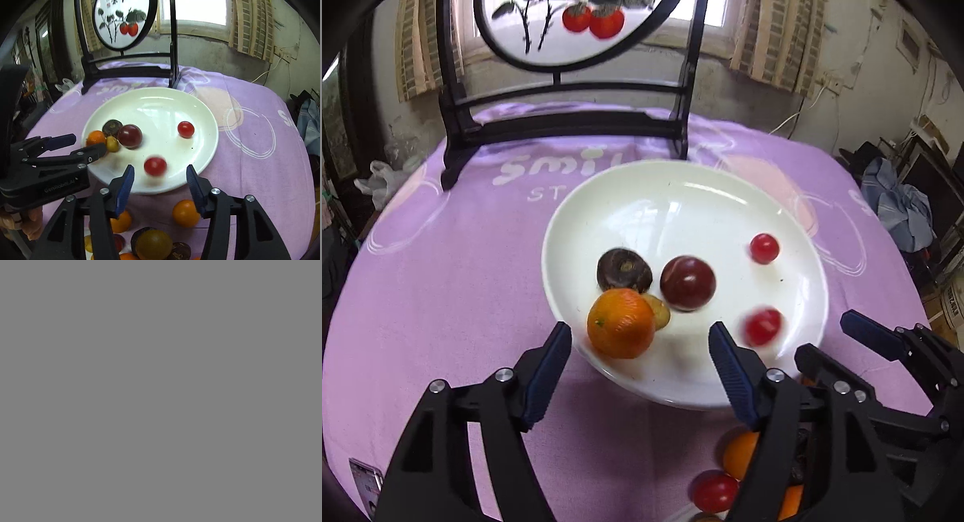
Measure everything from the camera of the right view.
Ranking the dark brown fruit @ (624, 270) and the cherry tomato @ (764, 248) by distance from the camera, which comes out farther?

the cherry tomato

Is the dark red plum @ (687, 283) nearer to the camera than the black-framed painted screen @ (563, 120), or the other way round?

the dark red plum

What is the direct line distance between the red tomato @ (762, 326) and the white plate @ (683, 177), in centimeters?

18.6 centimeters

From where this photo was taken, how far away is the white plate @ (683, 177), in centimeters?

26.8 centimeters

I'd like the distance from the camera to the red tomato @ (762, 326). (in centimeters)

15.8 centimeters

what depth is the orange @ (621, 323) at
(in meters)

0.132 meters

